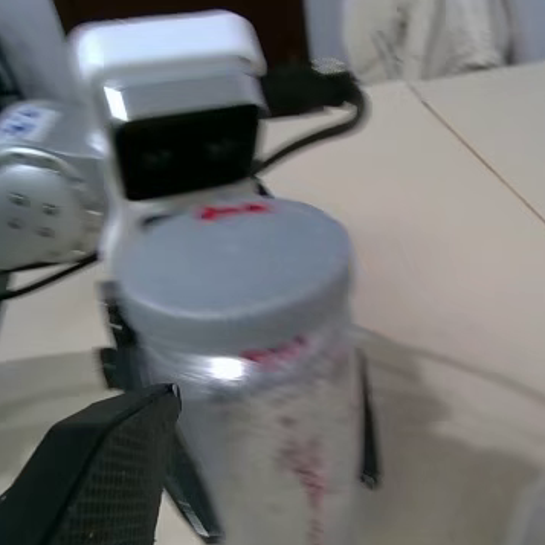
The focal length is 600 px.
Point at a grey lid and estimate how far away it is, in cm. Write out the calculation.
Location: (228, 275)
Opposite edges: (121, 299), (352, 251)
Size in pixels = sqrt((352 - 121)^2 + (299 - 251)^2) = 236 px
Real size: about 5.0 cm
Distance from the camera = focal length * real size / size in pixels = 600 * 5.0 / 236 = 12.7 cm
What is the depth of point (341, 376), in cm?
14.0
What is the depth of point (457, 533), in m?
0.274
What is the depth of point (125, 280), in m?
0.129
